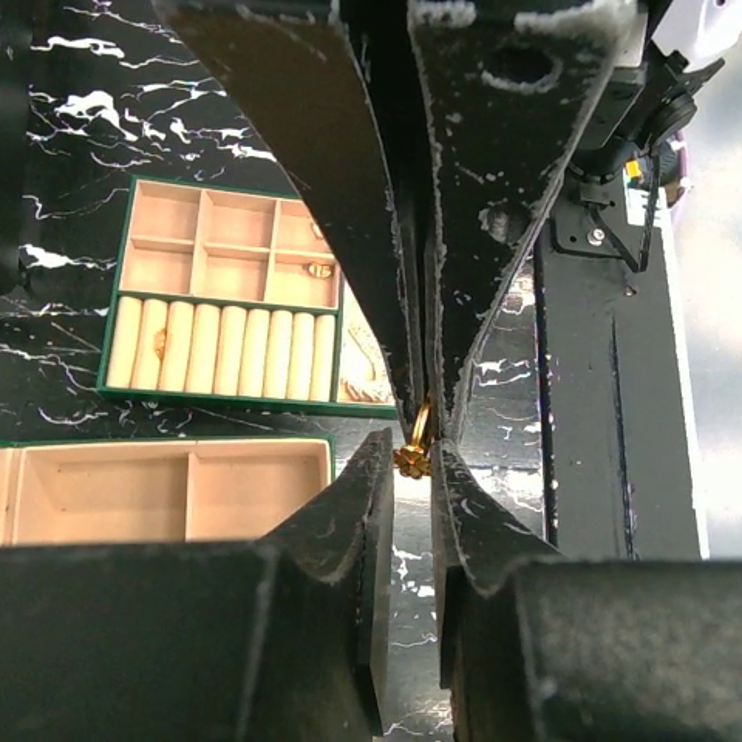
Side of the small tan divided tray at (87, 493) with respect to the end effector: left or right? left
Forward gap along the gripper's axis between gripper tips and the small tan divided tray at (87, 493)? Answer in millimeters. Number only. 102
